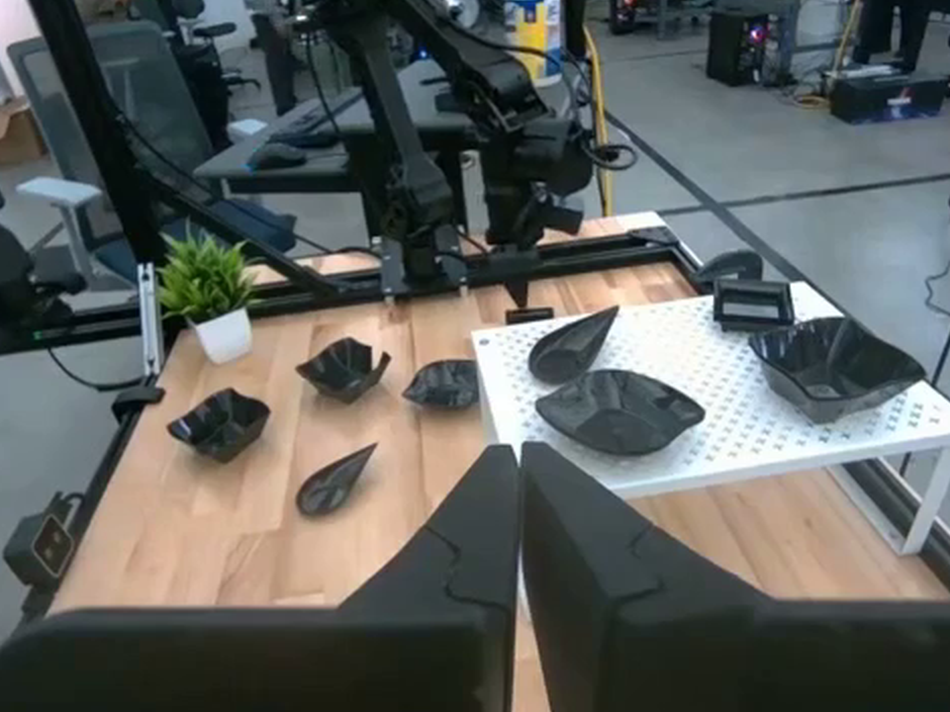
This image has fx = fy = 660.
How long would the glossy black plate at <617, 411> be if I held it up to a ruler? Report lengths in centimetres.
11.0 centimeters.
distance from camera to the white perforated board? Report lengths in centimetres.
44.6 centimeters.
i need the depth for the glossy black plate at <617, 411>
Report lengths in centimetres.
44.4 centimeters.
